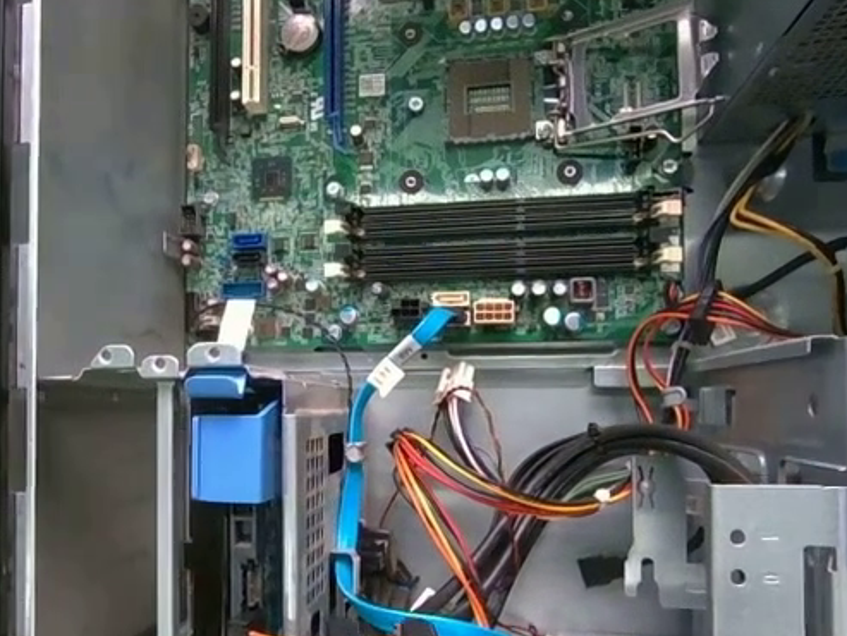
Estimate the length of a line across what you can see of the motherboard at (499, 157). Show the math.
Actual size ~ 24.0 cm
Endpoints: (188, 157), (681, 157)
Size in the image = 681 - 188 = 493 px
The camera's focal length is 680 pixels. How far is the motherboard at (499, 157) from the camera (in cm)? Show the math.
Distance from the camera = focal length * actual size / size in the image = 680 * 24.0 / 493 = 33.1 cm
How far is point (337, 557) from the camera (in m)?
0.263
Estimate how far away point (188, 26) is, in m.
0.361
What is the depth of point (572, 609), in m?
0.328
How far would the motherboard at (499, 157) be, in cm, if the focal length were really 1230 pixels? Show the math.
Distance from the camera = focal length * actual size / size in the image = 1230 * 24.0 / 493 = 59.9 cm
